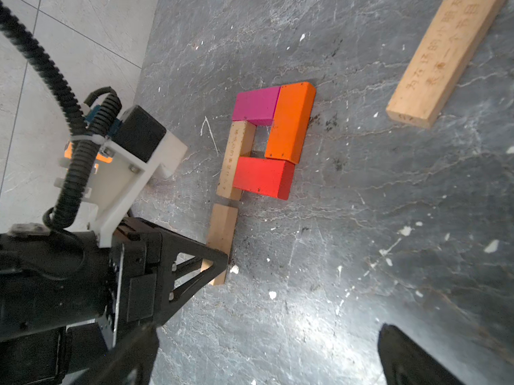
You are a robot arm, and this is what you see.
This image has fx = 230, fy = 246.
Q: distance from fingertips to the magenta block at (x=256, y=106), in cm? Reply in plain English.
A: The gap from the gripper tips to the magenta block at (x=256, y=106) is around 18.9 centimetres.
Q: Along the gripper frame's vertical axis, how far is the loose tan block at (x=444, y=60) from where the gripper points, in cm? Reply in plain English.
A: The up/down move of the end effector in its own frame that lines it up with the loose tan block at (x=444, y=60) is 9.8 centimetres up.
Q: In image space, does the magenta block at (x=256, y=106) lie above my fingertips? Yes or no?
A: Yes.
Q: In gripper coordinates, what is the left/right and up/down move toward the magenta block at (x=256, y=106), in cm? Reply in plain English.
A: In the gripper frame, pointing the fingers straight at the magenta block at (x=256, y=106) calls for a shift of 1.6 centimetres left and 6.8 centimetres up.
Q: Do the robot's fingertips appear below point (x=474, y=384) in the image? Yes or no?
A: No.
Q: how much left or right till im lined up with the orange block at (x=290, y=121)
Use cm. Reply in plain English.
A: The side-to-side move that centers the gripper on the orange block at (x=290, y=121) is 1.5 centimetres right.
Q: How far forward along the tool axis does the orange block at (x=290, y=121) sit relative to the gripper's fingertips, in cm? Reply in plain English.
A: To be level with the orange block at (x=290, y=121), the gripper must still advance 13.8 centimetres.
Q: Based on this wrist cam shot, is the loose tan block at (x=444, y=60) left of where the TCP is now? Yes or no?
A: no
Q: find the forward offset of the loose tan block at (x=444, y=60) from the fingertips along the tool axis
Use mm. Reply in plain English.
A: In the pointing direction, the distance still to close between the jaws and the loose tan block at (x=444, y=60) is 82 millimetres.
